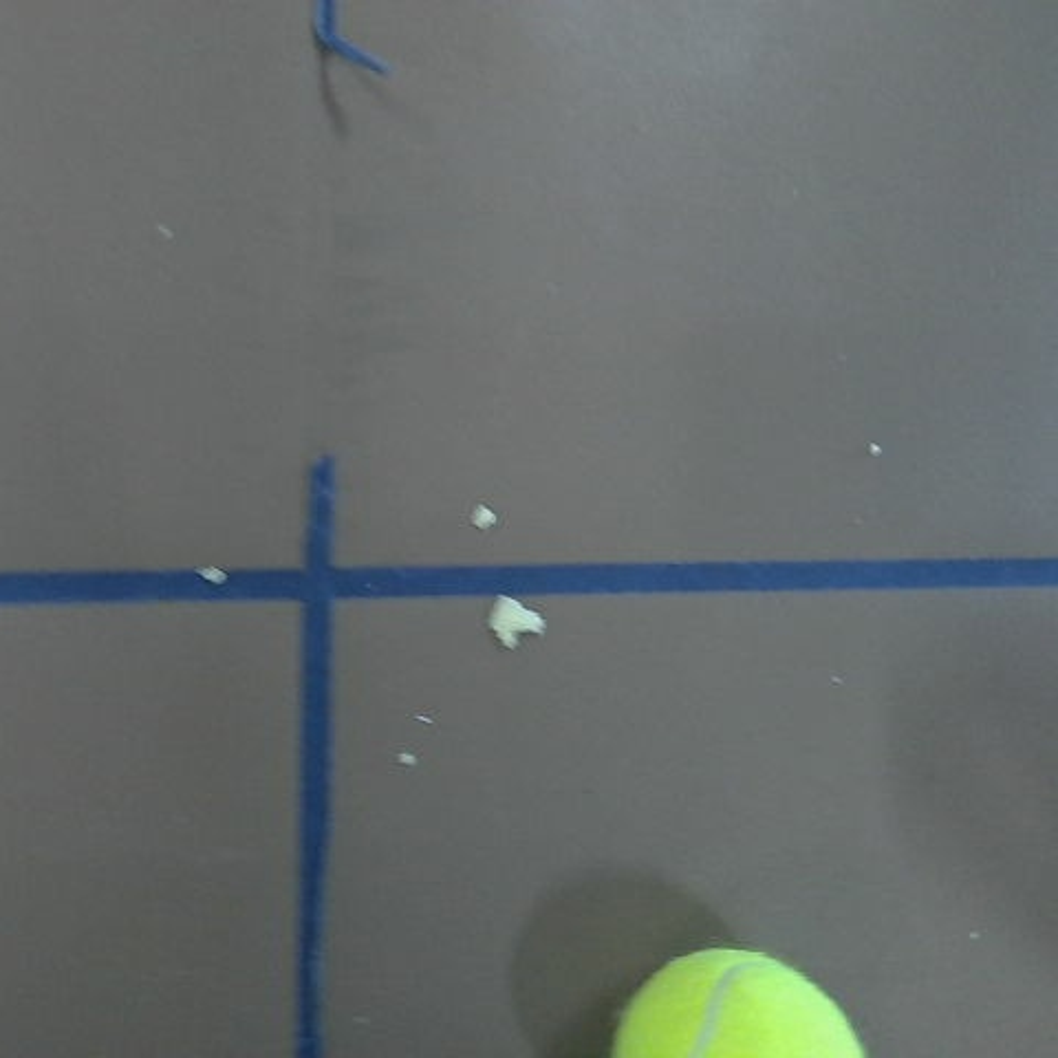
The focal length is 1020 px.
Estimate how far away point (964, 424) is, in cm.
34.9
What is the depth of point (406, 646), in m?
0.32
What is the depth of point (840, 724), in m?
0.34
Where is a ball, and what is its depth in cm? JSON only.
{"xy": [721, 1001], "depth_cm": 28.8}
